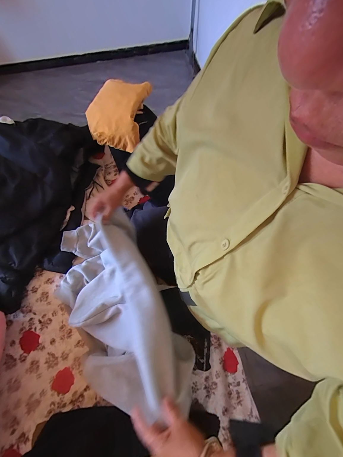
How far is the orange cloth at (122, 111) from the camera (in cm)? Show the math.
Edges: (123, 81), (108, 146)
Physical size ≈ 29.5 cm
Apparent size = √((123 - 108)² + (146 - 81)²) = 67 px
Focal length ≈ 190 px
Depth = focal length × physical size / apparent size = 190 × 29.5 / 67 = 83.7 cm
